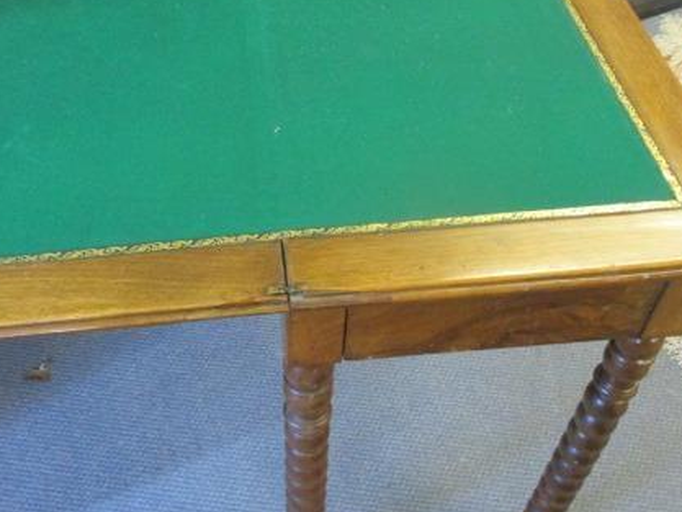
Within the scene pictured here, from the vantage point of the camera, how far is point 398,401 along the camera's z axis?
167 centimetres

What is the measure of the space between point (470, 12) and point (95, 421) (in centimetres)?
105

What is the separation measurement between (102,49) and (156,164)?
0.24 meters

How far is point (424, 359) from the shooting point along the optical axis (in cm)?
175

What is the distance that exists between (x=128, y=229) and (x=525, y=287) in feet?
1.30

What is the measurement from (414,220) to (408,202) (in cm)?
3

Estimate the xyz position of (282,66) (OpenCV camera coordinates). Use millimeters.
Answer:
(-72, -232, 1006)

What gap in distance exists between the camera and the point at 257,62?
1012 millimetres

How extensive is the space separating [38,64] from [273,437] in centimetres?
87

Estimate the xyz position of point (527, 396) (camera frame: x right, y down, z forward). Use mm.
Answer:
(370, 278, 1686)

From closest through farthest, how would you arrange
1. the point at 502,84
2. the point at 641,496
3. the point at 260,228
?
the point at 260,228 → the point at 502,84 → the point at 641,496

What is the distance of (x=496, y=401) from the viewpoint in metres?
1.68

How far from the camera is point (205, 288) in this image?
78 cm

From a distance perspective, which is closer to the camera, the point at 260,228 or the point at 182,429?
the point at 260,228

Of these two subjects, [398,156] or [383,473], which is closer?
[398,156]

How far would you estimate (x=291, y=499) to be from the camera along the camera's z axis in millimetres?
1142

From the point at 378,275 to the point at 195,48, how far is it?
1.41 ft

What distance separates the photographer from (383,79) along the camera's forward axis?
1.00 metres

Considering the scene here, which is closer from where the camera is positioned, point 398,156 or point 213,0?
point 398,156

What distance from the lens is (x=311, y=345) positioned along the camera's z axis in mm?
885

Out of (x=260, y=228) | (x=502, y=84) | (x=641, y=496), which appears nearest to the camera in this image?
(x=260, y=228)

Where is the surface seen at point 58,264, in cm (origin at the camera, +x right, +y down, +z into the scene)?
(-27, 1, 79)

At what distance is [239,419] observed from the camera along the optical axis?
163 cm
